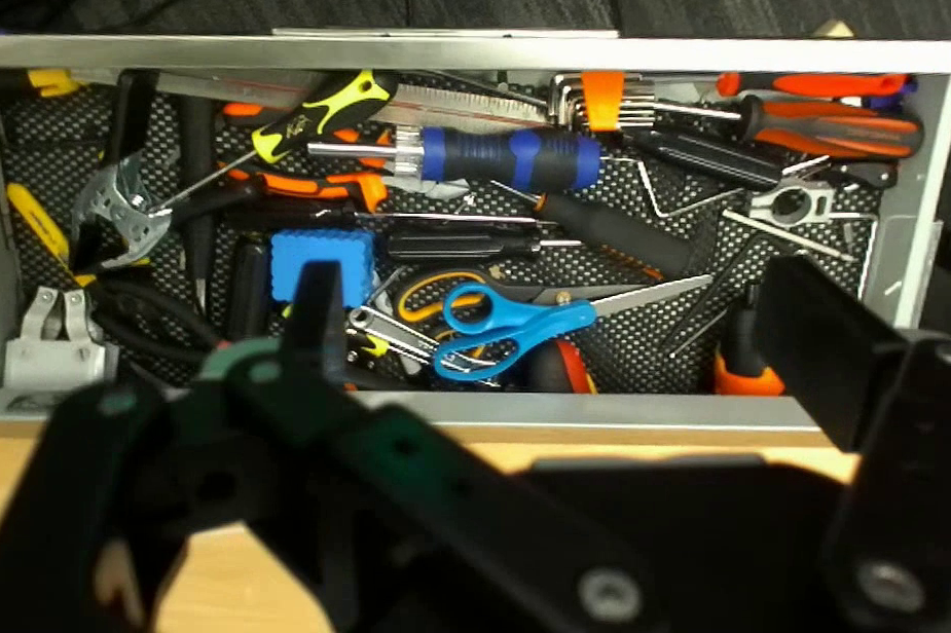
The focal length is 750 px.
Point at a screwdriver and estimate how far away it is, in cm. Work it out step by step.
Location: (544, 158)
Endpoints: (324, 155), (599, 161)
Size in pixels = √((599 − 324)² + (161 − 155)²) = 275 px
Real size ≈ 18.4 cm
Distance from the camera = focal length × real size ÷ size in pixels = 750 × 18.4 ÷ 275 = 50.2 cm
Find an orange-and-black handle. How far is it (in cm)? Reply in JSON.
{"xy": [744, 374], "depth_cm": 54.5}
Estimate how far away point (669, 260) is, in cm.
53.2
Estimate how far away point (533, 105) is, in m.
0.495
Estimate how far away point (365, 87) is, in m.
0.484
